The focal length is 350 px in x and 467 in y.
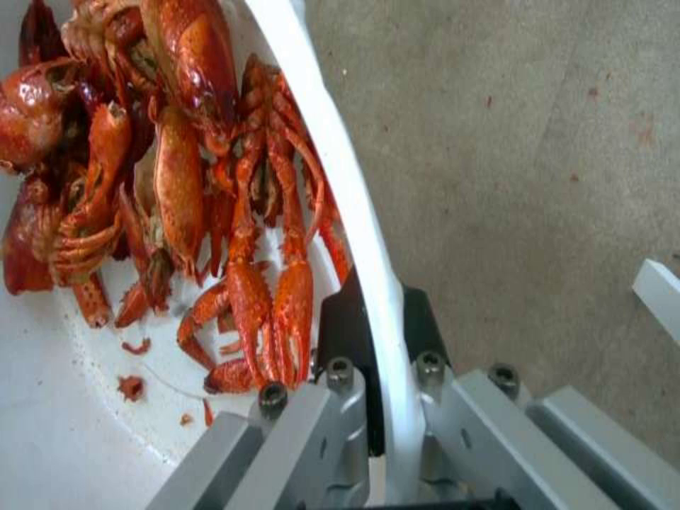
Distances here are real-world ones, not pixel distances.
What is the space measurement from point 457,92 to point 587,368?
49.2 centimetres

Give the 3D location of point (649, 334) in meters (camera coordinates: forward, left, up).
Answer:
(0.669, -0.589, -0.112)

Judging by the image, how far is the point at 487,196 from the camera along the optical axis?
0.683 metres

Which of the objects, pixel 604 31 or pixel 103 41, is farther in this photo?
pixel 604 31

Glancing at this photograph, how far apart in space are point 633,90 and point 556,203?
0.183m

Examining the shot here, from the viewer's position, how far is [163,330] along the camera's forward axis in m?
0.182

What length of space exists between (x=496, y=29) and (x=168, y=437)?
69.6 centimetres

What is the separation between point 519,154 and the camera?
2.161ft

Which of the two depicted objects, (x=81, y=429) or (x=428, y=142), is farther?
(x=428, y=142)

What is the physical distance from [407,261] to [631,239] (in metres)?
0.412

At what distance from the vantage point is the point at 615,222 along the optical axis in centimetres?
64.7

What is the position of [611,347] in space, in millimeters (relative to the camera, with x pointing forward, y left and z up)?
(686, -531, -134)

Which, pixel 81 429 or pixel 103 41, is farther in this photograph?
pixel 81 429

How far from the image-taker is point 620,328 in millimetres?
677

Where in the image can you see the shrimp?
[178, 185]

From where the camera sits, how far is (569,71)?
620 mm

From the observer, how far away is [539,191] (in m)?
0.662

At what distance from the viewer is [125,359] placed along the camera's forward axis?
0.190 meters
